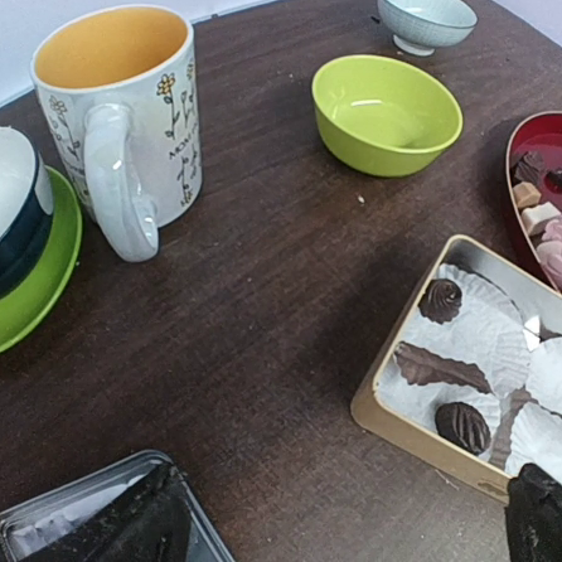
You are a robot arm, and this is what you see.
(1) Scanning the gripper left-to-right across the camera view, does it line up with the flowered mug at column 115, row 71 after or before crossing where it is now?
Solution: before
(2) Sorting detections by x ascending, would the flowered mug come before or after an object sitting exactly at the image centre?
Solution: before
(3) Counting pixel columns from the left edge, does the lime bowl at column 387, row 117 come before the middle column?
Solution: no
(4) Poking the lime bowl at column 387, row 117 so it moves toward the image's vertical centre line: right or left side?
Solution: right
